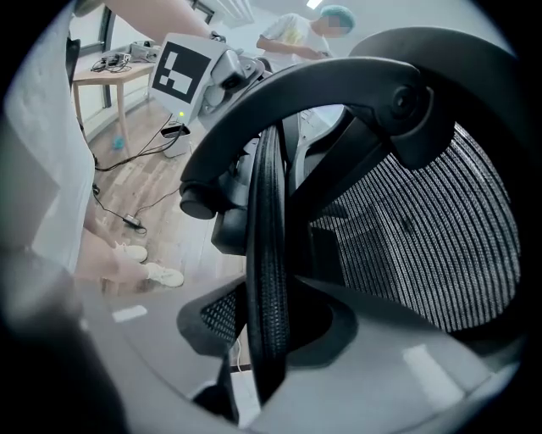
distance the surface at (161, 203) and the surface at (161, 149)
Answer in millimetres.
Approximately 669 mm.
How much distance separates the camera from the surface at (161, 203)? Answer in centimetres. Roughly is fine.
Approximately 85 cm.
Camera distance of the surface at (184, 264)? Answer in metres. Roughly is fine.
Approximately 0.76 m.
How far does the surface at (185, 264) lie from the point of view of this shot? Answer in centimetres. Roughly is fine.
Approximately 77 cm.
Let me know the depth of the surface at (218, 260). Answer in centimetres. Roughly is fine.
Approximately 90 cm.
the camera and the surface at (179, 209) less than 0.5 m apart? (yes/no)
No.
